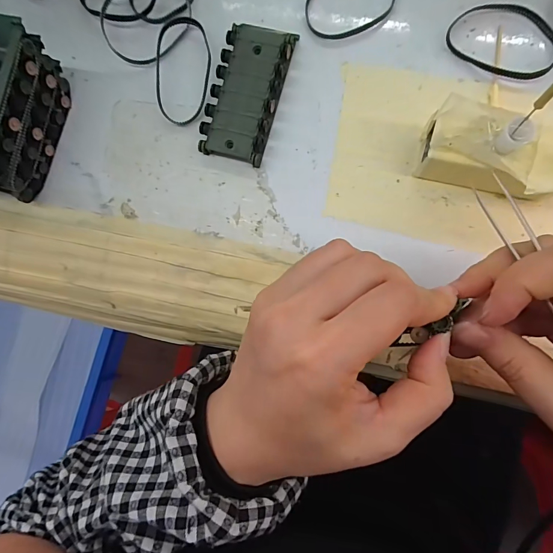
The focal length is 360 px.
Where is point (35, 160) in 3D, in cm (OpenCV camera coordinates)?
(-16.5, -8.0, 25.0)

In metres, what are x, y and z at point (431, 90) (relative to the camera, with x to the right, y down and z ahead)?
(0.104, -0.124, 0.234)

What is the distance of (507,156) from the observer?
0.193 m

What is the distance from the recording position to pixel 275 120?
24.7 centimetres

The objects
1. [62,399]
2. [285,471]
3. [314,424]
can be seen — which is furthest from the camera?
[62,399]

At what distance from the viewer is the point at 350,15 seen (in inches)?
9.64

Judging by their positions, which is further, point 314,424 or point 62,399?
point 62,399

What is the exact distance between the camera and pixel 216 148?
0.793 feet

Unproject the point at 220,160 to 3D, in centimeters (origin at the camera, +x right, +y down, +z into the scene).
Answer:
(-3.9, -8.1, 25.1)

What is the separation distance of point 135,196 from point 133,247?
0.039 metres

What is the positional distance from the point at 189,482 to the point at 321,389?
3.11 inches

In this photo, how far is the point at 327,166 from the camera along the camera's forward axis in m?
0.240

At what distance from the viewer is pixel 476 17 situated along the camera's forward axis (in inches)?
9.23

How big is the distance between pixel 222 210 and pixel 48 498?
0.220 m

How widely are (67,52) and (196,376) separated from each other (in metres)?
0.260

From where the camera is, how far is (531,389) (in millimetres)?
143

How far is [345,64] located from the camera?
0.798 feet

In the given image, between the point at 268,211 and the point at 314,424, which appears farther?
the point at 268,211

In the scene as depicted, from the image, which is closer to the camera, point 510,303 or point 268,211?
point 510,303

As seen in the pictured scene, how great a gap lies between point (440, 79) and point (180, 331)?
0.244m

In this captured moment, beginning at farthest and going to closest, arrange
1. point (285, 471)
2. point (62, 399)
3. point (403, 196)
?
point (62, 399) > point (403, 196) > point (285, 471)

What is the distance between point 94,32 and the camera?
268mm

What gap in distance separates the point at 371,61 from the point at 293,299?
0.193 metres
